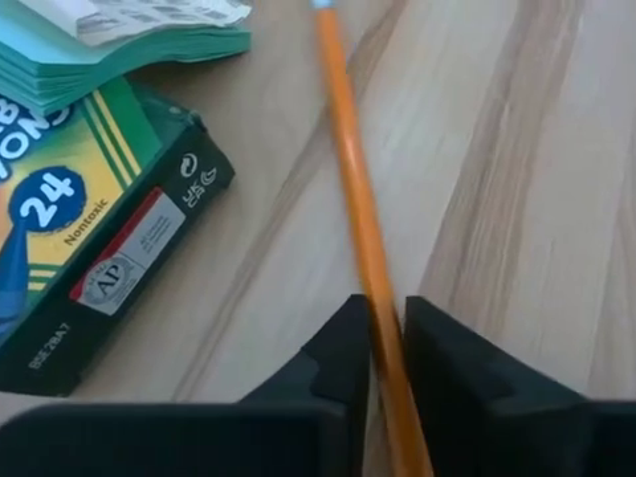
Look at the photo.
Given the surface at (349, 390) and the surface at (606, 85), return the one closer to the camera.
the surface at (349, 390)
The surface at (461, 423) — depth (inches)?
2.6 in
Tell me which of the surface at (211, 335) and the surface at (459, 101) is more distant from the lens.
the surface at (459, 101)
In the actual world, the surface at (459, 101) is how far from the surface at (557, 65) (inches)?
1.4 in
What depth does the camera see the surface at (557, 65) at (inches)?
5.3 in
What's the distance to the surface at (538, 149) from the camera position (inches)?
4.8 in
